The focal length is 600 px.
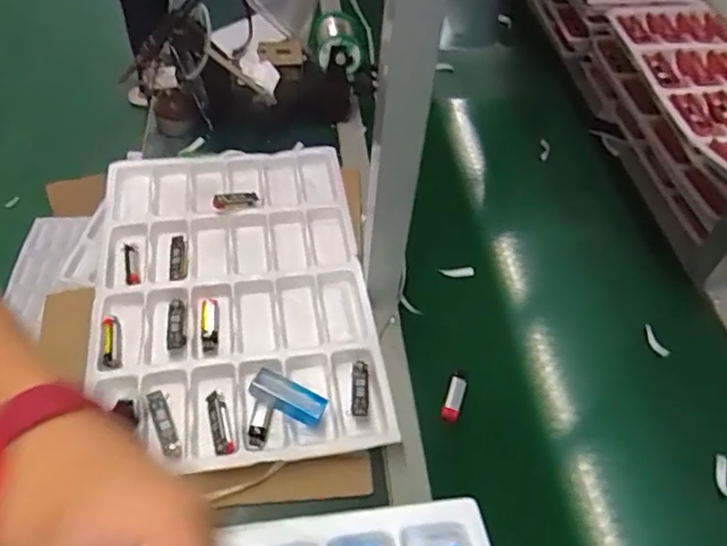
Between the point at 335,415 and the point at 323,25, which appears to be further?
the point at 323,25

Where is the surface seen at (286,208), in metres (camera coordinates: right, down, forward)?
(-0.102, -0.085, 0.791)

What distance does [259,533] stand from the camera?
0.398 metres

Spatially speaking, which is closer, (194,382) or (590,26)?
(194,382)

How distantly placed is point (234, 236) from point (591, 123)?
63.7 cm

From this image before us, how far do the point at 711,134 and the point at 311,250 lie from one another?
54.7 cm

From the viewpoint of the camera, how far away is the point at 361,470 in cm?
60.2

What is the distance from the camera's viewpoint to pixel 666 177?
0.870m

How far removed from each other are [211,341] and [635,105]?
726mm

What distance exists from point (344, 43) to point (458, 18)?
0.840 meters

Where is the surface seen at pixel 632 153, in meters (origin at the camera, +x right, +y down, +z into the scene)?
(0.423, -0.189, 0.948)

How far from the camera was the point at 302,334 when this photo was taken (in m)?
0.725

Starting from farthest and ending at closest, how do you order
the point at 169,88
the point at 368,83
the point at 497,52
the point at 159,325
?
1. the point at 497,52
2. the point at 368,83
3. the point at 169,88
4. the point at 159,325

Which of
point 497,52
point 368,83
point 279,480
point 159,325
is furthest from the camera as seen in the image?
point 497,52

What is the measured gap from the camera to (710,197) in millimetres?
770

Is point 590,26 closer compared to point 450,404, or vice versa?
point 450,404

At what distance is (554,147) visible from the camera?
1.072m

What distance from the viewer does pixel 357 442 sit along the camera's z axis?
59.8 cm

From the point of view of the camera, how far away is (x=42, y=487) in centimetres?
22.8

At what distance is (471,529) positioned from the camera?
405mm

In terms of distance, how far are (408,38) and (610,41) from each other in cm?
34.4

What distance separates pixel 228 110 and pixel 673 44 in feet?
2.268

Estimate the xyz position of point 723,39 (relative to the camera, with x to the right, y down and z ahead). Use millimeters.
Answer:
(566, -367, 948)
